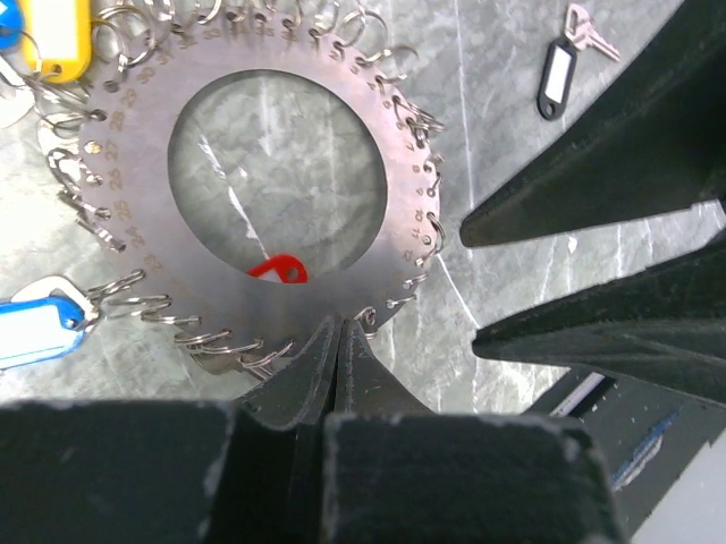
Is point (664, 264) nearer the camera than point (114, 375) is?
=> Yes.
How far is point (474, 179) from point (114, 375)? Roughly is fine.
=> Approximately 8 in.
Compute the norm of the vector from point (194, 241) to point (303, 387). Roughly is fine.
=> Approximately 4 in.
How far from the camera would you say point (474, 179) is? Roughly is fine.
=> Approximately 9 in.
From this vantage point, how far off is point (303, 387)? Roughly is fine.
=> Approximately 3 in.
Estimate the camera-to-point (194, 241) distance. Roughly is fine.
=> Approximately 7 in.
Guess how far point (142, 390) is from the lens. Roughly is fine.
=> Approximately 7 in.
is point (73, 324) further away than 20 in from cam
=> No.
